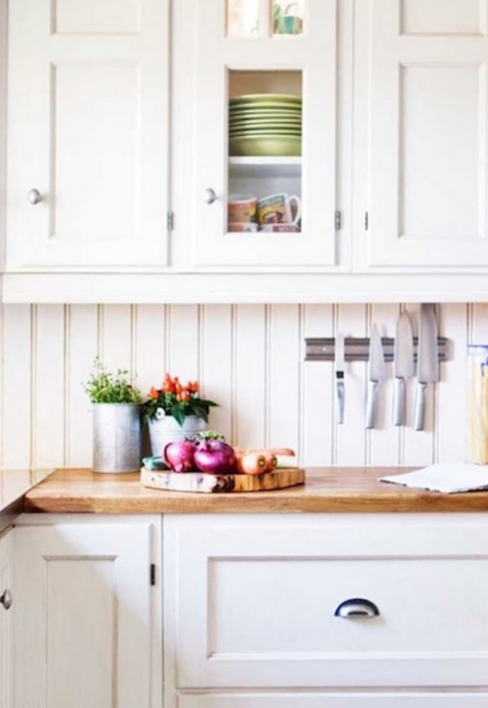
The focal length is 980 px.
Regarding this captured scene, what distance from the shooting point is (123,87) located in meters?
2.34

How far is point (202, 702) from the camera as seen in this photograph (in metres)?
2.08

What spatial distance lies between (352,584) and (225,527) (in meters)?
0.30

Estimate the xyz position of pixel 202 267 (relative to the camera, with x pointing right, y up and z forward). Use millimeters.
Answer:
(-101, 207, 2351)

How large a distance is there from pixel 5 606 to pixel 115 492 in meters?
0.34

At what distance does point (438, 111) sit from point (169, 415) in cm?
99

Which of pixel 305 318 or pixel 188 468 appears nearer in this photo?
pixel 188 468

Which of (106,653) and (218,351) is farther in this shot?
(218,351)

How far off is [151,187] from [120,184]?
8cm

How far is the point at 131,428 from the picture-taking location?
2.48m

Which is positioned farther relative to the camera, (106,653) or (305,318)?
(305,318)

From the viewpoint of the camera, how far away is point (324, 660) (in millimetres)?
2090

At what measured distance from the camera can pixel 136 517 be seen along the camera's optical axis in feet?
6.83

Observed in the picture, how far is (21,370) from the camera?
8.56 ft

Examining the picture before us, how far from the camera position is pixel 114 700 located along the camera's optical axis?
206 cm

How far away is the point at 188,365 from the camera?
8.60 feet

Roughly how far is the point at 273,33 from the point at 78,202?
61cm

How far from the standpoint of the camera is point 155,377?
2.62 metres

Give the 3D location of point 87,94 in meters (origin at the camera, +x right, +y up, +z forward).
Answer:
(-0.37, 0.62, 2.34)

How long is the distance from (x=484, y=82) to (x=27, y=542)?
1497 millimetres

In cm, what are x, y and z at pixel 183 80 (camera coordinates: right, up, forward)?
(-15, 65, 234)
